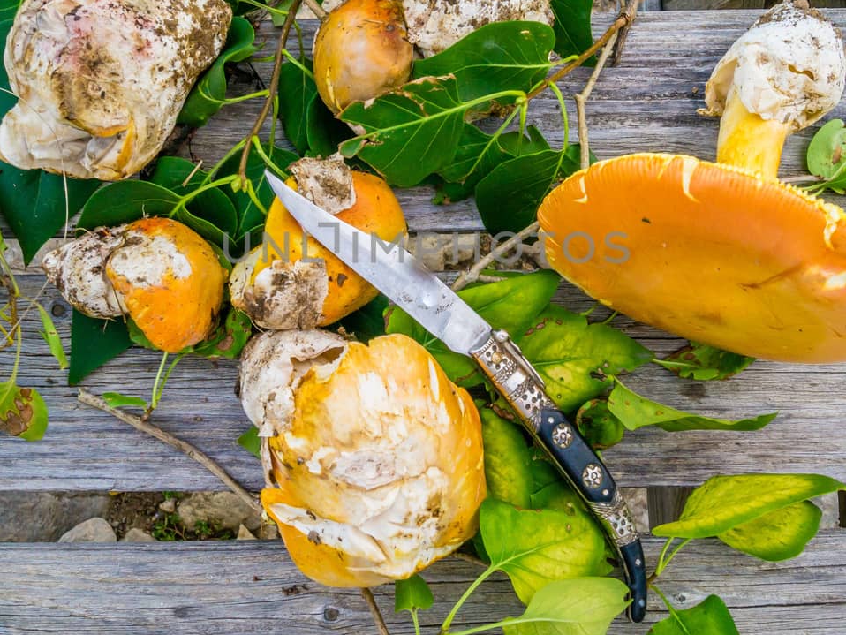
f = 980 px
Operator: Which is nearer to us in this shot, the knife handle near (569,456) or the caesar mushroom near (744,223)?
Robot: The caesar mushroom.
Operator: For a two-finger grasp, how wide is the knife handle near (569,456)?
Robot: 15 millimetres.
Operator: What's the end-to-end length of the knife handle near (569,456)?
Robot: 123 millimetres.
